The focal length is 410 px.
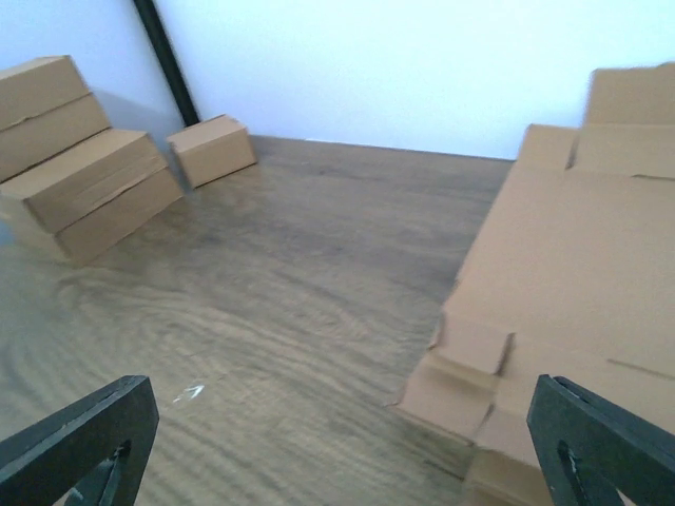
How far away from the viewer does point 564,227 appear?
0.392 m

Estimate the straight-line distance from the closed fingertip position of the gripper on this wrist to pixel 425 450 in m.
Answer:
0.204

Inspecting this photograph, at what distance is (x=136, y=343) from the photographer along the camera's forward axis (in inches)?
15.62

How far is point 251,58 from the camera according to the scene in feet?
2.318

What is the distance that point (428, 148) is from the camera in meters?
0.624

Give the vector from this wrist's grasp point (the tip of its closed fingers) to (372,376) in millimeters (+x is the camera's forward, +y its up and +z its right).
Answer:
(223, -61, 27)

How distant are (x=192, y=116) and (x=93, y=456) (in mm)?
911

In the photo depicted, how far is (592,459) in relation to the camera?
7.9 centimetres

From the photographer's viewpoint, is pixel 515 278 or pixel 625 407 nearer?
pixel 625 407

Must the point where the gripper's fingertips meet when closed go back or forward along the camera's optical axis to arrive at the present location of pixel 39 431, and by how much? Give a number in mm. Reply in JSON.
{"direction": "back", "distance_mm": 28}

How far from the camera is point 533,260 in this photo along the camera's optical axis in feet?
1.196

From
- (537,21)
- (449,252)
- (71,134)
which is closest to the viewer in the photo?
(449,252)

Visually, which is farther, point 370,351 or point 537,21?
point 537,21

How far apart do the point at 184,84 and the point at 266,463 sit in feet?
2.622

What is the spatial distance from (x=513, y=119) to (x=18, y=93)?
2.108 ft

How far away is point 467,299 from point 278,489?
0.202m

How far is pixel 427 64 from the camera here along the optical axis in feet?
1.799

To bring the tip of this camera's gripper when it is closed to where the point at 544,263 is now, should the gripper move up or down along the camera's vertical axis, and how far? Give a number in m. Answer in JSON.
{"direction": "up", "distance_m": 0.026}

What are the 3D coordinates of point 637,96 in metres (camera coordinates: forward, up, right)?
(0.441, 0.170, 0.327)

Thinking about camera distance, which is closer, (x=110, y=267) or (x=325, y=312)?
(x=325, y=312)

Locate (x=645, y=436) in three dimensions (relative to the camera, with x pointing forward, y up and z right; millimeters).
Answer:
(66, -30, 50)

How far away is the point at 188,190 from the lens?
25.57 inches

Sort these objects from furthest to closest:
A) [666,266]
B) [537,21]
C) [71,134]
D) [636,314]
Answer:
[71,134] > [537,21] > [666,266] > [636,314]

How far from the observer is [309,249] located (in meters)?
0.464

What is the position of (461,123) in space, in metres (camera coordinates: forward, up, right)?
(0.573, 0.181, 0.176)

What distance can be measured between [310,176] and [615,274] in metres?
0.402

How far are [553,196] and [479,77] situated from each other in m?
0.194
